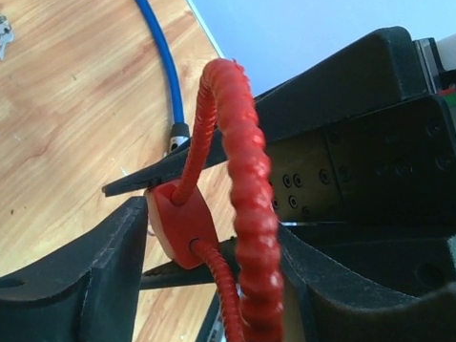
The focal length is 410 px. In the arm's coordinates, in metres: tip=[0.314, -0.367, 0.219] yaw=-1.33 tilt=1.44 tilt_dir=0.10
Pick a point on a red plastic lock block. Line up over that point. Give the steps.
Red plastic lock block: at (180, 222)
Where the gripper would land: (187, 212)
Offset right in the picture ≈ 0.000 m
Offset up in the picture ≈ -0.002 m
Picture right, in the arm's axes = (cos(yaw), sin(yaw)) = (cos(-1.33), sin(-1.33)) = (0.238, -0.971)
Picture up, in the arm's axes = (-sin(yaw), cos(yaw)) = (0.971, 0.238)
Move = offset right × picture right + offset up × picture up = 0.000 × (0.238, -0.971) + (-0.002) × (0.971, 0.238) = (-0.002, 0.000) m
New position = tip + move = (0.314, -0.367) + (-0.002, 0.000) = (0.312, -0.367) m
Length of the move = √((-0.002)² + 0.000²) = 0.002 m
Lined up to begin with (within 0.02 m)? 0.002 < 0.02, so yes
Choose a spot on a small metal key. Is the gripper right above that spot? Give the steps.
Small metal key: at (4, 30)
Where the gripper would land: (187, 212)
Offset right in the picture ≈ -0.028 m
Offset up in the picture ≈ 0.199 m
Picture right, in the arm's axes = (cos(yaw), sin(yaw)) = (cos(-1.33), sin(-1.33)) = (0.238, -0.971)
Picture up, in the arm's axes = (-sin(yaw), cos(yaw)) = (0.971, 0.238)
Move = offset right × picture right + offset up × picture up = -0.028 × (0.238, -0.971) + 0.199 × (0.971, 0.238) = (0.187, 0.075) m
New position = tip + move = (0.314, -0.367) + (0.187, 0.075) = (0.501, -0.292) m
Length of the move = √(0.187² + 0.075²) = 0.201 m
Lined up (within 0.02 m)? 0.201 ≥ 0.02, so no
